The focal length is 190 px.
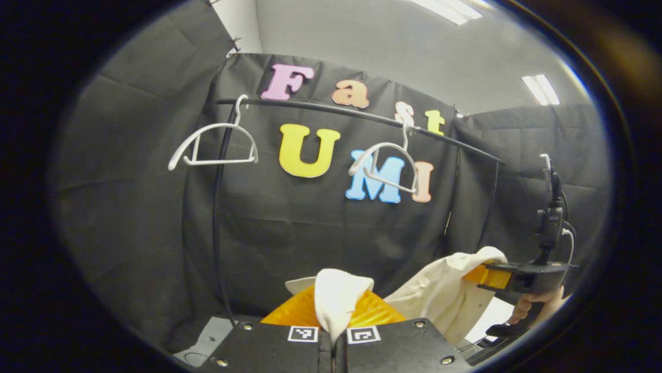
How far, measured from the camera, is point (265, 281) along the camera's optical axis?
3.292 ft

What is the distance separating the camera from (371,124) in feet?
3.472

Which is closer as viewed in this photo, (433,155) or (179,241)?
(179,241)

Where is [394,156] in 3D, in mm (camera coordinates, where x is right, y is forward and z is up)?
(395, 1090, 213)

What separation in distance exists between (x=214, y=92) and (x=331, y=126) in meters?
0.797

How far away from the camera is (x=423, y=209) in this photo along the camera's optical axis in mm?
1209

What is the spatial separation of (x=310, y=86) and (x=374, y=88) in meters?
0.435

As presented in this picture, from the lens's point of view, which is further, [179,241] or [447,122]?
[447,122]

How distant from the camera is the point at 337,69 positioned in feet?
3.402

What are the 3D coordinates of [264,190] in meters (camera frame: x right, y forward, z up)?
(-0.365, 0.969, -0.025)

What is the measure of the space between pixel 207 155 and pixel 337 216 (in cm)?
85.6

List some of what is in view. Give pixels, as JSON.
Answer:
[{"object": "garment", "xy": [335, 295]}, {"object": "black rail", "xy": [361, 115]}]

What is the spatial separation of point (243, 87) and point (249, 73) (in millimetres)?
133

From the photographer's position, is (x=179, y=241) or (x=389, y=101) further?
(x=389, y=101)

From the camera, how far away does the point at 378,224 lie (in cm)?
115.1

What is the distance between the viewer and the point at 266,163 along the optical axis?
96.0cm

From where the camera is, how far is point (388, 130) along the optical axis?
1.085 metres

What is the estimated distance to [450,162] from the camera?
1.178 metres
